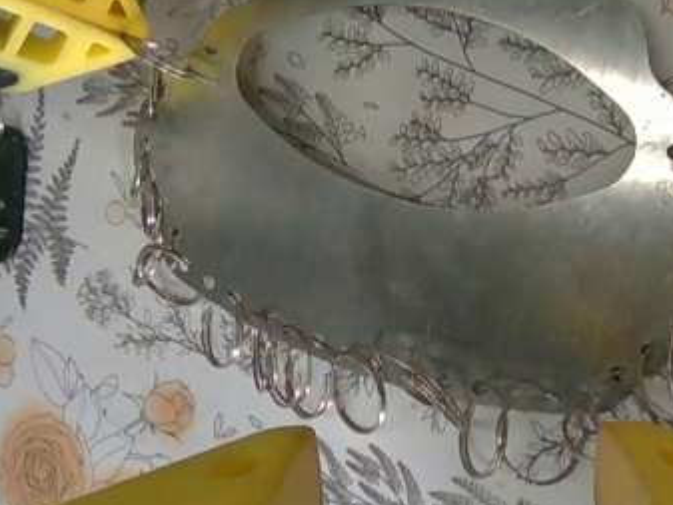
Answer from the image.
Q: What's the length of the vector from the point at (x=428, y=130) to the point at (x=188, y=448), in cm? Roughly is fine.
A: 12
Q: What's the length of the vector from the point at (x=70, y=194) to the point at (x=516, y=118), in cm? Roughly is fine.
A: 16
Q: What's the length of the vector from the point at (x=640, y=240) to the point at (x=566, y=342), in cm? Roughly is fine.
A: 3
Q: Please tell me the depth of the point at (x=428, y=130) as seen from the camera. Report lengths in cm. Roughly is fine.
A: 22
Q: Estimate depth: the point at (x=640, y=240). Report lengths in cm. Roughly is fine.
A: 19
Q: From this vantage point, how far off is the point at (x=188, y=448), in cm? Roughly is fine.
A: 26
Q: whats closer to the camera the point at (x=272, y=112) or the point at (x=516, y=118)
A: point at (x=516, y=118)
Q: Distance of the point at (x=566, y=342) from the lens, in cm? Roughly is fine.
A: 20
